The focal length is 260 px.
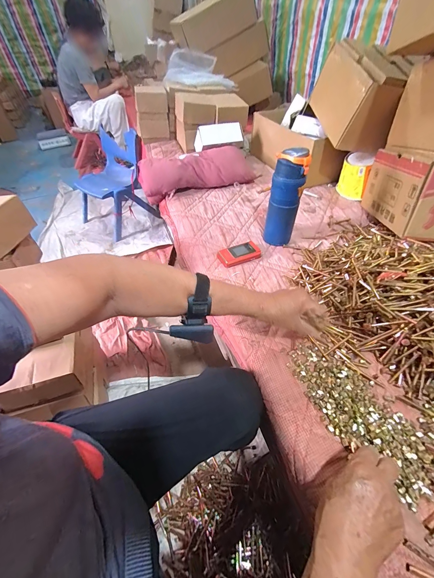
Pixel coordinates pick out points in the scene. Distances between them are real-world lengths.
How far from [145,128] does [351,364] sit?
1234 mm

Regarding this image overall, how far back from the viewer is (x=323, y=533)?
26.2 cm

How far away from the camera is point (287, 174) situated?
0.573 m

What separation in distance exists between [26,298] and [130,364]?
30.15 inches

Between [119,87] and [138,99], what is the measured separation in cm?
99.1

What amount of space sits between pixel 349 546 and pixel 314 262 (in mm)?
477

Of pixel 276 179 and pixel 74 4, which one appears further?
pixel 74 4

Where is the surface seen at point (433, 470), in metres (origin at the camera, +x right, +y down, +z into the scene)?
(0.284, 0.238, 0.340)

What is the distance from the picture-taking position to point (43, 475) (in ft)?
0.840

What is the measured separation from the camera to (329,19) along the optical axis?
1.128 m

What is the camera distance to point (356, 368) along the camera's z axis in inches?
17.74

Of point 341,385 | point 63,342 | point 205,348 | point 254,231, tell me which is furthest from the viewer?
point 205,348

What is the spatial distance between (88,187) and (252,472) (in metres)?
1.449

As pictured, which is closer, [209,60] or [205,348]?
[205,348]

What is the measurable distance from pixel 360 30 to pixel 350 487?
58.35 inches

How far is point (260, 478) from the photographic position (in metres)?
0.715

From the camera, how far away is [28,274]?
0.849 feet

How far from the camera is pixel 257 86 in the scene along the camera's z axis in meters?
1.434

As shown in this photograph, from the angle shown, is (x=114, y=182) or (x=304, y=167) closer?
(x=304, y=167)

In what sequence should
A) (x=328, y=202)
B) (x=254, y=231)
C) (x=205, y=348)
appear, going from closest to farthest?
(x=254, y=231)
(x=328, y=202)
(x=205, y=348)

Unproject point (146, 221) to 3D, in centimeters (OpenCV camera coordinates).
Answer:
(-41.8, -40.1, 153.7)

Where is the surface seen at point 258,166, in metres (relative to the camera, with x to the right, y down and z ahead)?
(0.165, -0.488, 1.035)

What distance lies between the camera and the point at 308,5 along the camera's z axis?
1.210m
